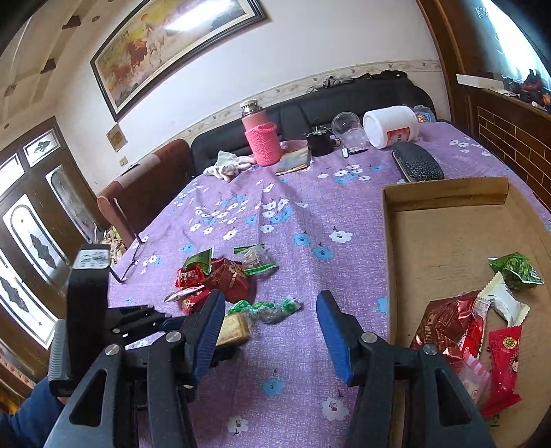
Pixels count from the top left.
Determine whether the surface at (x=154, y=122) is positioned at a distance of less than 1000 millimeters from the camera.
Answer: no
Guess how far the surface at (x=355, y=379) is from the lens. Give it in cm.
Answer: 5.9 centimeters
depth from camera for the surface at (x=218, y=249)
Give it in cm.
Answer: 33.5 centimeters
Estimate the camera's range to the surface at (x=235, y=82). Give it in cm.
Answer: 145.0 centimeters
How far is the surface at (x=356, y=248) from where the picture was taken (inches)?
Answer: 9.1 inches
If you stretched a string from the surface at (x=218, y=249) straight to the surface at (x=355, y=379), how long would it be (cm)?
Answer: 30.1 centimeters
